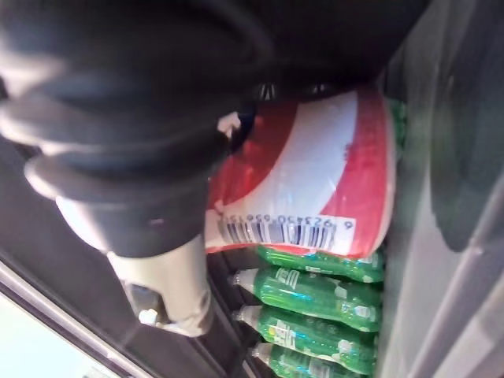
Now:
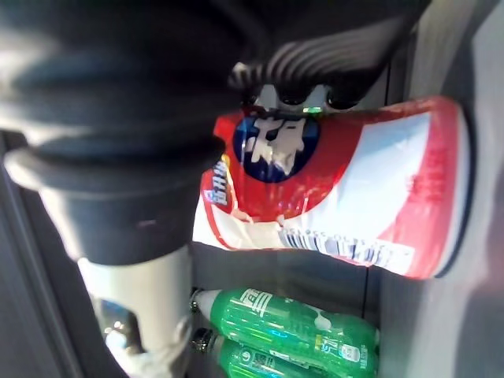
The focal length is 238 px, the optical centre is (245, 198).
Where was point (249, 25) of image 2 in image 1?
on the gripper
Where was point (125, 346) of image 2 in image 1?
moved
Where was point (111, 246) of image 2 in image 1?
on the gripper
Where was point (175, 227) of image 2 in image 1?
on the gripper
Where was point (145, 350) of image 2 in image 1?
moved
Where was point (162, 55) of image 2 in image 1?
on the gripper
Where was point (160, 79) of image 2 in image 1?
on the gripper
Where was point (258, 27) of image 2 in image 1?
on the gripper
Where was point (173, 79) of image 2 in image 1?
on the gripper
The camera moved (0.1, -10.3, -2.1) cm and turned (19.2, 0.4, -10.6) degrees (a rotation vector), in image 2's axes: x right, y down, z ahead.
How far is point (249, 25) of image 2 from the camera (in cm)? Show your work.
Same point in image 1: it moves with the camera, so can't triangulate
Depth ≈ 5.4 cm
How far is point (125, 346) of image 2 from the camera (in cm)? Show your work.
Same point in image 1: it moved, so can't triangulate
Depth ≈ 7.3 cm
